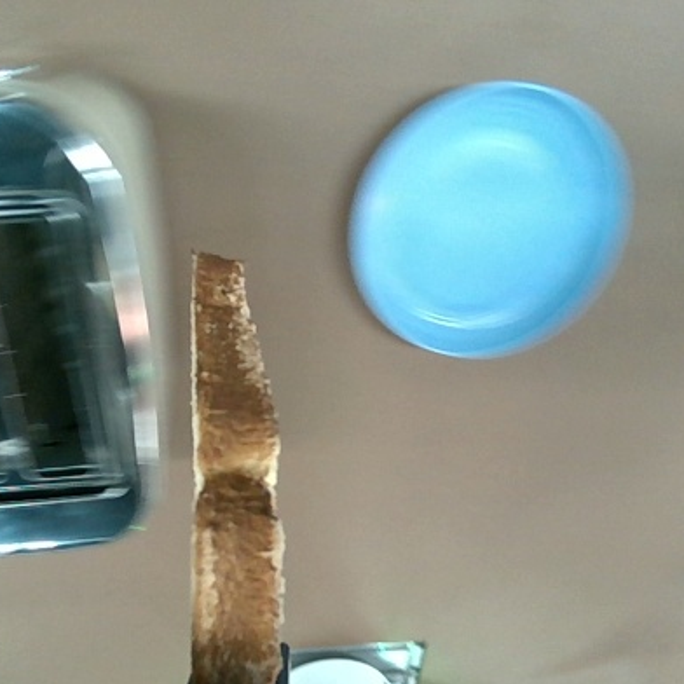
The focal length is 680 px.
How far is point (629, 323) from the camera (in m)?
0.568
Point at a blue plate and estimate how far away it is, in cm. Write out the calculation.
Location: (492, 208)
Opposite edges: (456, 354), (524, 82)
Size in pixels = √((524 - 456)² + (354 - 82)²) = 280 px
Actual size ≈ 19.7 cm
Depth = focal length × actual size / size in pixels = 680 × 19.7 / 280 = 47.8 cm
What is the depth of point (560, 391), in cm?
59.4
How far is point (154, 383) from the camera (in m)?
0.362
